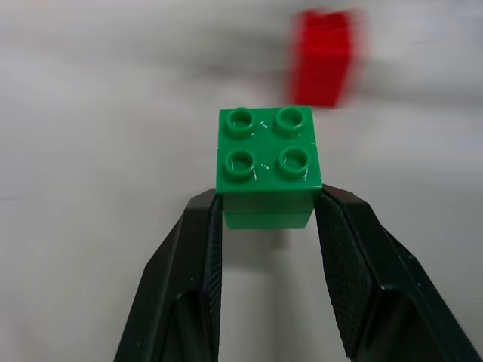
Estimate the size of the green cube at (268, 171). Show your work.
Actual size ≈ 4.5 cm
Endpoints: (267, 108), (270, 227)
Size in the image = √((270 - 267)² + (227 - 108)²) = 119 px
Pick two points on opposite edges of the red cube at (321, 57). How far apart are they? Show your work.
Actual size ≈ 2.6 cm
Endpoints: (294, 55), (351, 60)
Size in the image = √((351 - 294)² + (60 - 55)²) = 57 px
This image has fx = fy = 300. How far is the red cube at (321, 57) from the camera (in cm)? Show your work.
Depth = focal length · actual size / size in the image = 300 · 2.6 / 57 = 13.7 cm
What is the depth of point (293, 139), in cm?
9.7
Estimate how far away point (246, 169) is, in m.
0.095
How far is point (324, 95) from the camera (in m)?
0.155
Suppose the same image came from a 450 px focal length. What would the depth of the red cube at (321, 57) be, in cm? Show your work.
Depth = focal length · actual size / size in the image = 450 · 2.6 / 57 = 20.5 cm
